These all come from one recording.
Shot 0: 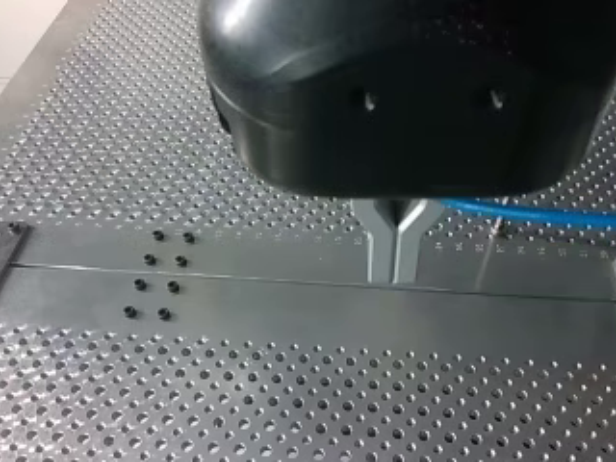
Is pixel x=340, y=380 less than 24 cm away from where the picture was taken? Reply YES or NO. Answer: NO
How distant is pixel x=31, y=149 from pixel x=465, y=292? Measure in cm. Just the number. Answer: 49.9
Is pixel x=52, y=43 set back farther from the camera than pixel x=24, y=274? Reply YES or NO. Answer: YES
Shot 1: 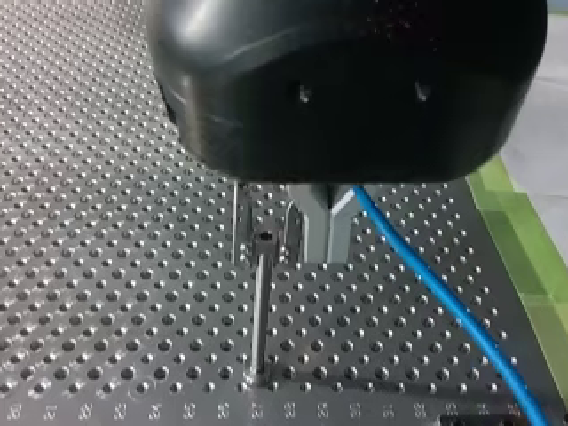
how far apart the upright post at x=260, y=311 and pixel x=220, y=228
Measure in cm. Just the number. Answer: 15.5
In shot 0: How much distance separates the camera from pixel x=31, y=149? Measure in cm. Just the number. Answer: 68.2
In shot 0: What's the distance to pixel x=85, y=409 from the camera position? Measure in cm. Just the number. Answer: 47.2
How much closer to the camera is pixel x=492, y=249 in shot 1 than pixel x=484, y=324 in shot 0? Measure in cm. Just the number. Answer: 7.3
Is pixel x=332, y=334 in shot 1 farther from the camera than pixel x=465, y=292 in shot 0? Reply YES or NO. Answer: NO
